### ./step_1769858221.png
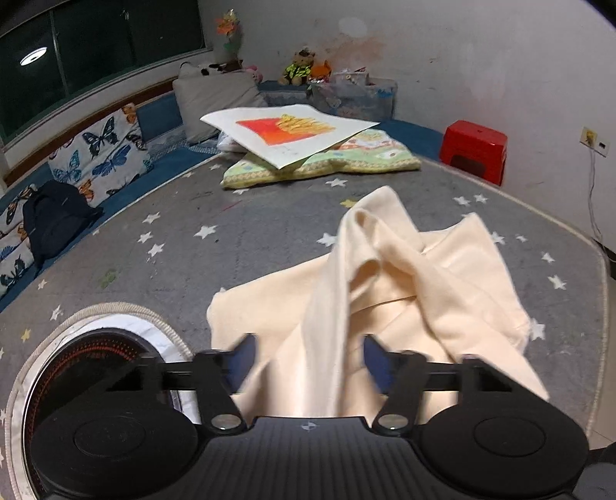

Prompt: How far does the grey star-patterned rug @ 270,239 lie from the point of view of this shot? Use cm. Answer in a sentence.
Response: It's about 31.4 cm away.

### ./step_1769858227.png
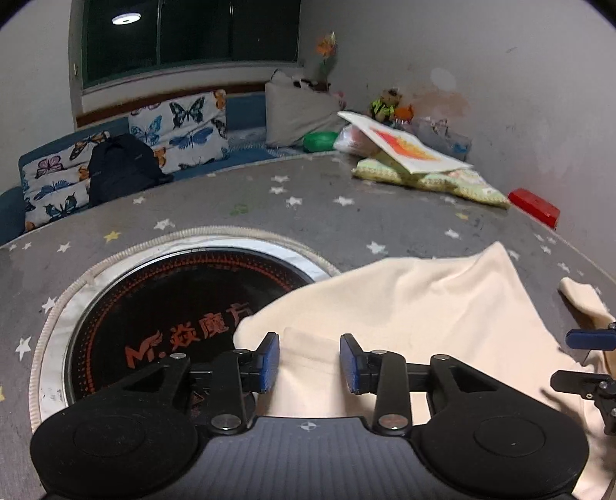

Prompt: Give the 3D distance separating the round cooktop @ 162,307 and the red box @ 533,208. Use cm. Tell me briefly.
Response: Roughly 138.8 cm.

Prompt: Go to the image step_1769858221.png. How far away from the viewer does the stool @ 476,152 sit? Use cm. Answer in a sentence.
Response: It's about 98.4 cm away.

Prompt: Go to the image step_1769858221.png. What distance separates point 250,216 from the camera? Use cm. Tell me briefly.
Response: Somewhere near 35.0 cm.

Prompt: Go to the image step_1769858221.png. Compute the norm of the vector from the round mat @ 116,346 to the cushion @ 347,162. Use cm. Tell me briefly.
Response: Approximately 37.7 cm.

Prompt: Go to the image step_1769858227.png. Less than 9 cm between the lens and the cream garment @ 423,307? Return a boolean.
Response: False

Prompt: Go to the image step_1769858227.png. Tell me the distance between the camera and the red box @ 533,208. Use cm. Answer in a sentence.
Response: That's 97.3 cm.

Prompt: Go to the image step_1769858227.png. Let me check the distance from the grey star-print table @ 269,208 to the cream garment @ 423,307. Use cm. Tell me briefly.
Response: About 22.8 cm, straight-line.

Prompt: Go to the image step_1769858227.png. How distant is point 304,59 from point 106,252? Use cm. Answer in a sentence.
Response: It's about 283.2 cm.

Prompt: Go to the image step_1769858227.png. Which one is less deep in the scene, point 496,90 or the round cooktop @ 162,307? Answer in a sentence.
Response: The round cooktop @ 162,307 is the nearer one.

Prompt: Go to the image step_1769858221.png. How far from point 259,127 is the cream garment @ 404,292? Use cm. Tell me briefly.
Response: Best guess: 37.9 cm.

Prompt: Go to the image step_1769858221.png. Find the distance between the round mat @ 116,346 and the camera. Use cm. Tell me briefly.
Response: Depth: 23.2 cm.

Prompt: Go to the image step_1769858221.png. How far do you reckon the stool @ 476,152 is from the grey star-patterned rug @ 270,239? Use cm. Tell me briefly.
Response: Close to 109.9 cm.

